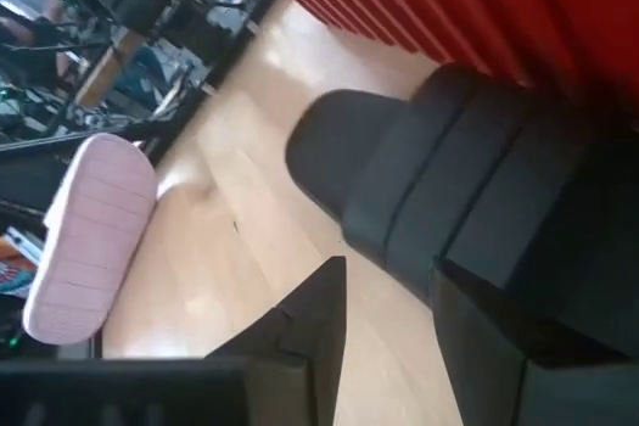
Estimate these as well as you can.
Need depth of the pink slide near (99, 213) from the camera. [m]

0.473 m.

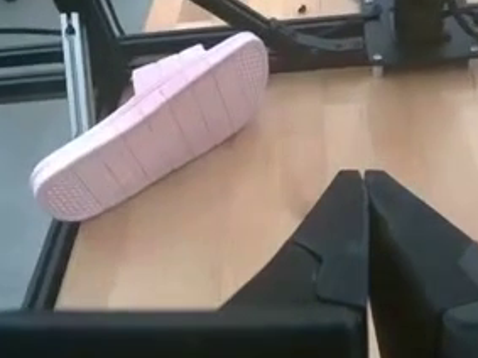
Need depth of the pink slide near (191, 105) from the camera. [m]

0.516 m.

